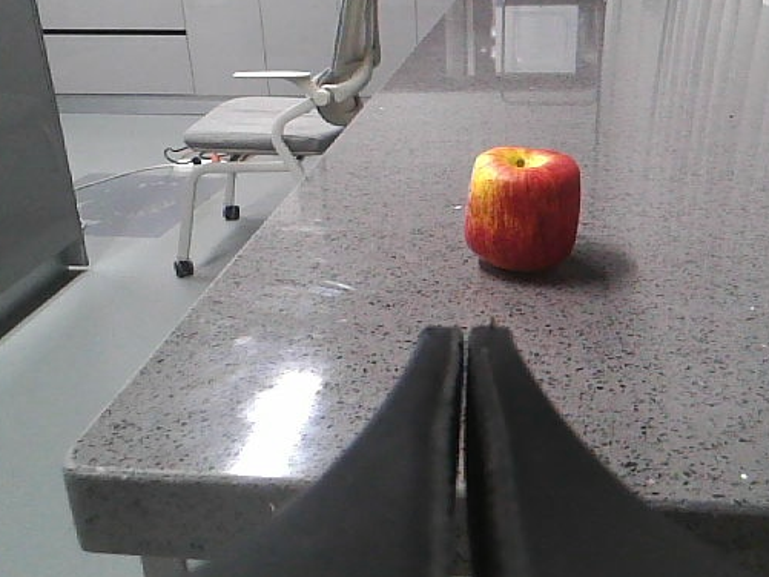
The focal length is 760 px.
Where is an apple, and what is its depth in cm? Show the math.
Location: (522, 209)
Edge pixels: (516, 272), (529, 147)
Apparent size = sqrt((529 - 516)^2 + (272 - 147)^2) = 126 px
Actual size ≈ 7.5 cm
Depth = focal length * actual size / apparent size = 760 * 7.5 / 126 = 45.2 cm
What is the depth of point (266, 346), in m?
0.376
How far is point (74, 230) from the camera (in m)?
2.367
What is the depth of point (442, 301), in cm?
41.5
